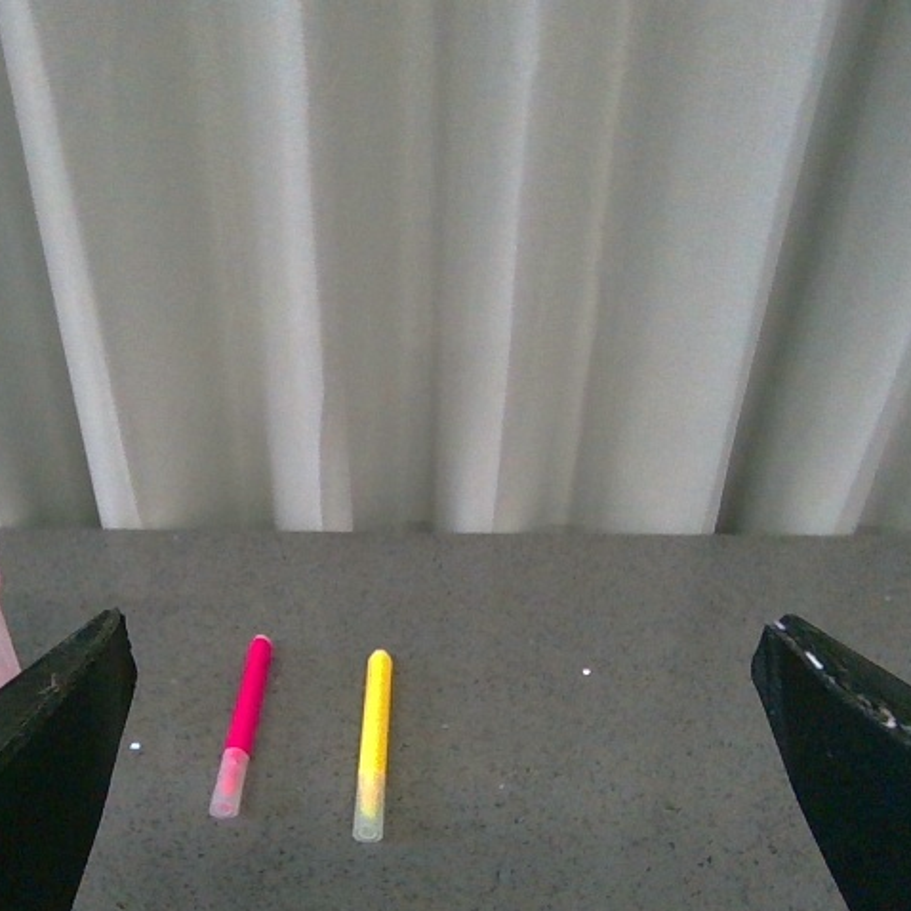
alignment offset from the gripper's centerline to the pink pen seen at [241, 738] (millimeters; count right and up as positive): -85, -292
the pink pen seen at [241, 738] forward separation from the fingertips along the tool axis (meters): 0.23
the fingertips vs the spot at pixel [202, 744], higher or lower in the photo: higher
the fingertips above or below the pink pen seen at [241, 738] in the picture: above
